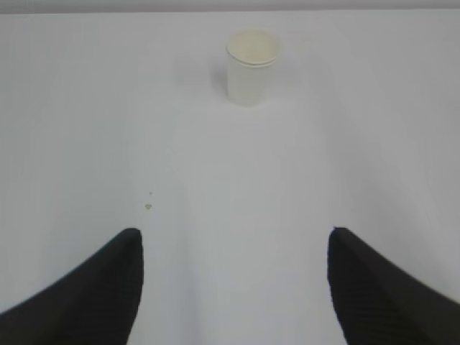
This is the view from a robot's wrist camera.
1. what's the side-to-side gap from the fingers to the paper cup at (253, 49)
2.6 centimeters to the right
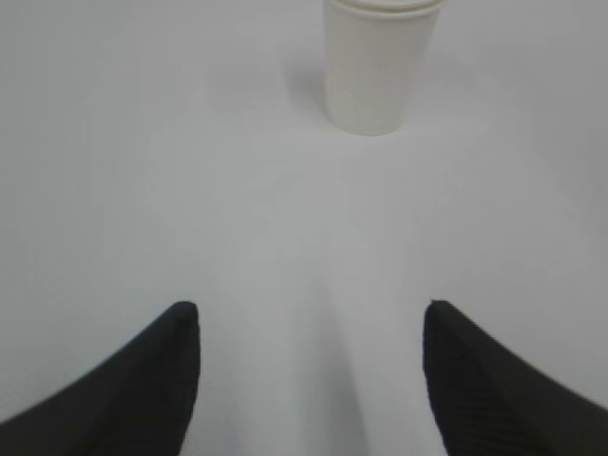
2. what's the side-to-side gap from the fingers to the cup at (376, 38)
3.5 centimeters to the right
